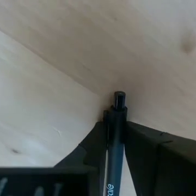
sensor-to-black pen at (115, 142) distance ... 102 mm
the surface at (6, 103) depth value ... 100 mm
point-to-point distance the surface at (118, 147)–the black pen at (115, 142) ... 4 mm
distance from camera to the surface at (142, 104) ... 100 mm
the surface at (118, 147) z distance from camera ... 103 mm
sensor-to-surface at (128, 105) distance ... 101 mm
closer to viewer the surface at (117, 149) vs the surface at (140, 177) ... The surface at (140, 177)
